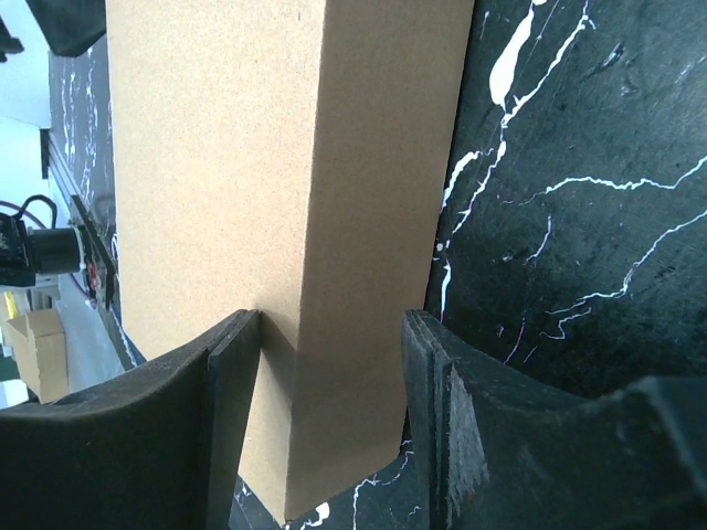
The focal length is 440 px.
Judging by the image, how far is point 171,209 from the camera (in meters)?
0.192

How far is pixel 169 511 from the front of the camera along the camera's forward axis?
0.076 m

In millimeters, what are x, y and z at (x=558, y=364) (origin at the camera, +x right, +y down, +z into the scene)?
(64, 30, 135)

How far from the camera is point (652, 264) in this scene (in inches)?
4.47

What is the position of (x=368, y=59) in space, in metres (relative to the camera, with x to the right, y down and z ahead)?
(0.004, -0.057, 0.118)

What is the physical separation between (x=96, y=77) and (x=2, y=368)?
1398 millimetres

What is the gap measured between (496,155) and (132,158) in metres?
0.181

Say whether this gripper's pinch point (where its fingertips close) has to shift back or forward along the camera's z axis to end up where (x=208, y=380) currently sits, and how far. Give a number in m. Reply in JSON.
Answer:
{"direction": "back", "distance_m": 0.054}

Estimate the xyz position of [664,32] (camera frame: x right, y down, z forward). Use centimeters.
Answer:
(7.6, -5.8, 10.6)

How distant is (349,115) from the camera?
0.391 ft

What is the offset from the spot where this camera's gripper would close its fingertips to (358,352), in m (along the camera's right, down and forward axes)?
(0.009, 0.012, 0.001)

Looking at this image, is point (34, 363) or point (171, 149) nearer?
point (171, 149)

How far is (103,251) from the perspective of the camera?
551 mm

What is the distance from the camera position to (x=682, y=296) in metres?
0.109

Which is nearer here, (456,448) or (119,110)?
(456,448)

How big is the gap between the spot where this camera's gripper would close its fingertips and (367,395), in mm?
35

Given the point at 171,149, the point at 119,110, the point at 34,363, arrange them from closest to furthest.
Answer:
the point at 171,149 → the point at 119,110 → the point at 34,363

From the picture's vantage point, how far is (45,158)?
77.8 centimetres

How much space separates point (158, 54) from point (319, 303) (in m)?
0.133

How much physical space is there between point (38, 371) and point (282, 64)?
3.404 feet

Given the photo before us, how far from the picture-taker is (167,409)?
0.240 feet

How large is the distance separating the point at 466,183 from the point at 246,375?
97 millimetres

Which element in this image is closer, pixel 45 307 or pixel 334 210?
pixel 334 210

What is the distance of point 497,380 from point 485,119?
95mm

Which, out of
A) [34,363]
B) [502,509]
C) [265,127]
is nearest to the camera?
[502,509]

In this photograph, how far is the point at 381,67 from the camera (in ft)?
0.398

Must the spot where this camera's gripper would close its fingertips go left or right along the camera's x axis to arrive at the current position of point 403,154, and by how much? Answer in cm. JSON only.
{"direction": "right", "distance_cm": 2.4}
